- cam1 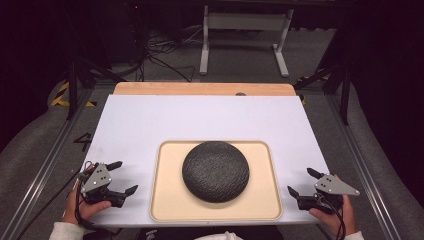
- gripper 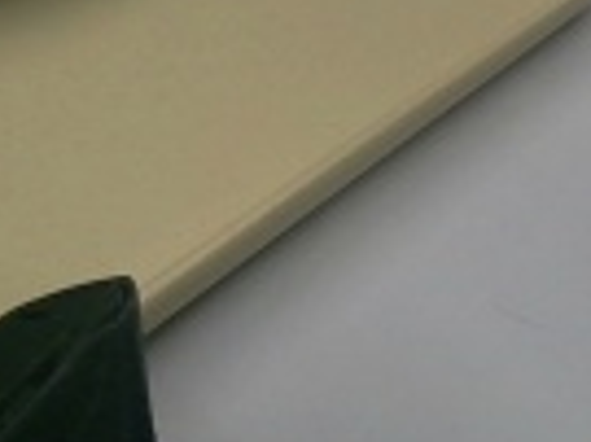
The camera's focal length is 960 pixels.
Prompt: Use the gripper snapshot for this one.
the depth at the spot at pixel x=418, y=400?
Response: 14.9 cm.

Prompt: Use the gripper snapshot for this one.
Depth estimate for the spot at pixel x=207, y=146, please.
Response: 18.5 cm.

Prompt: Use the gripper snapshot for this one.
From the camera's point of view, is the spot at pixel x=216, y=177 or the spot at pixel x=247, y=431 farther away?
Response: The spot at pixel x=216, y=177.

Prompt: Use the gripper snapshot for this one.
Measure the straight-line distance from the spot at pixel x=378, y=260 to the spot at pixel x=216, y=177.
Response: 3.4 cm.

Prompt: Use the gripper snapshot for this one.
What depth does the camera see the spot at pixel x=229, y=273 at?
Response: 15.8 cm.

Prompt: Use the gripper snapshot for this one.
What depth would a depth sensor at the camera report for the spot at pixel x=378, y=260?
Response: 16.9 cm.

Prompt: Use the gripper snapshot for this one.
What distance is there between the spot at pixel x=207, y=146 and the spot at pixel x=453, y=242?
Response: 5.0 cm.

